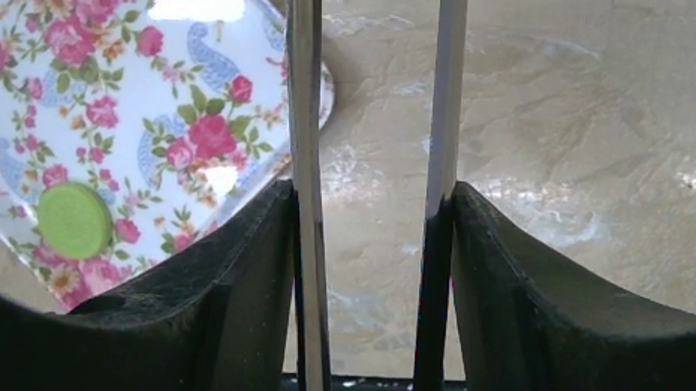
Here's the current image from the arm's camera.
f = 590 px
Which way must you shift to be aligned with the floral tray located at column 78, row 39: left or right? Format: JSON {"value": "left"}
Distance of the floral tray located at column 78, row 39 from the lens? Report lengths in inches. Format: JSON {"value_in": 12.1}
